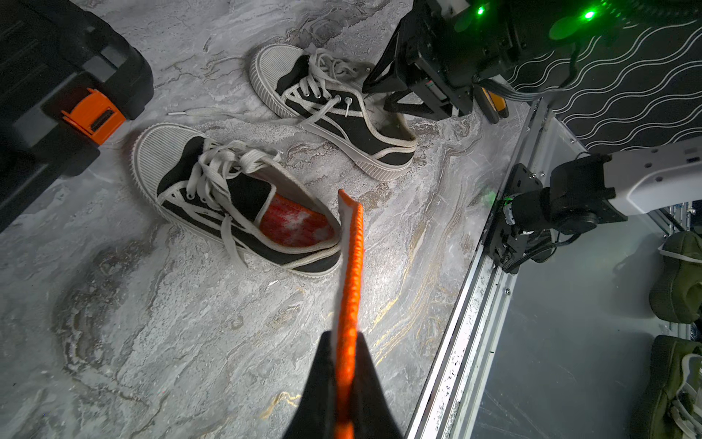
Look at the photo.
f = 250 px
- Pushing the black case @ (64, 53) rightward: does that bring it nearer the image centre?
- yes
- Compared with the left side of the image, does the right side show less or more of the shoe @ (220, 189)?
- less
- To put the shoe dead centre, is aiming the camera a bit more to the right the correct fix?
- no
- Which half of the photo could be discarded by mistake without losing the part of the black case @ (64, 53), left or right?
- right
